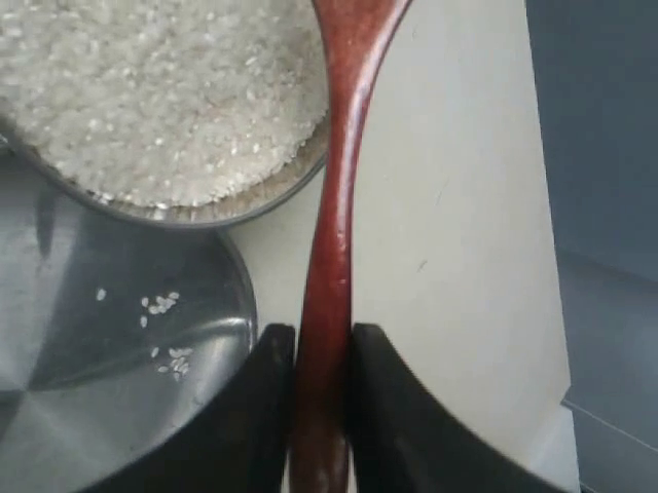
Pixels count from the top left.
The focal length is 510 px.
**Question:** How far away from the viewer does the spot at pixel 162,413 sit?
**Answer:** 253 millimetres.

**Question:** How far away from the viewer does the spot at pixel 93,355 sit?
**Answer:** 223 millimetres.

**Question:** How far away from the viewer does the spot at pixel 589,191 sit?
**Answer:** 479 millimetres.

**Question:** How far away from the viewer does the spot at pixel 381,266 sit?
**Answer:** 351 millimetres.

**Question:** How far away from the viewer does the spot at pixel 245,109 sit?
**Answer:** 181 millimetres.

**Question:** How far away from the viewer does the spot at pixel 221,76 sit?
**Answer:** 172 millimetres.

